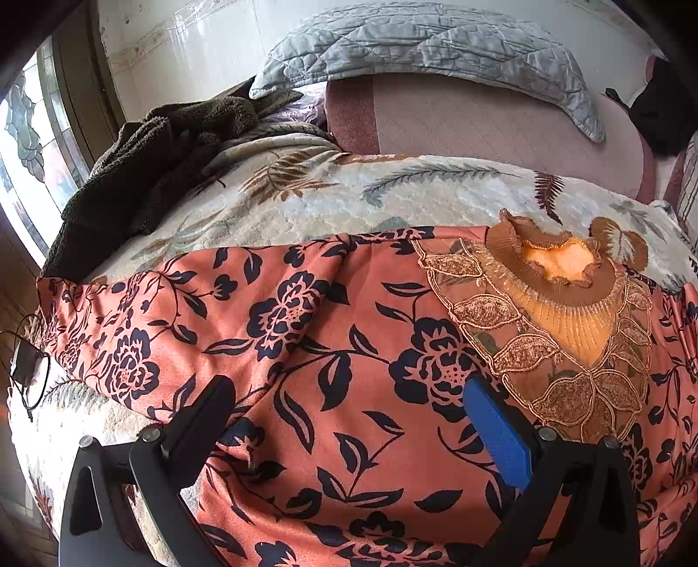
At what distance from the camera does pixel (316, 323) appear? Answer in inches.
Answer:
7.1
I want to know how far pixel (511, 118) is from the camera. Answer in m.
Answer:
0.316
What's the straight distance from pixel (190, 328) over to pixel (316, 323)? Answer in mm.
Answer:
99
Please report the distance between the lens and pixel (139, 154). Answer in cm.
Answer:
28.5
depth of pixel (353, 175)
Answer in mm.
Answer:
345
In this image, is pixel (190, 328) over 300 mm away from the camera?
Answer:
No
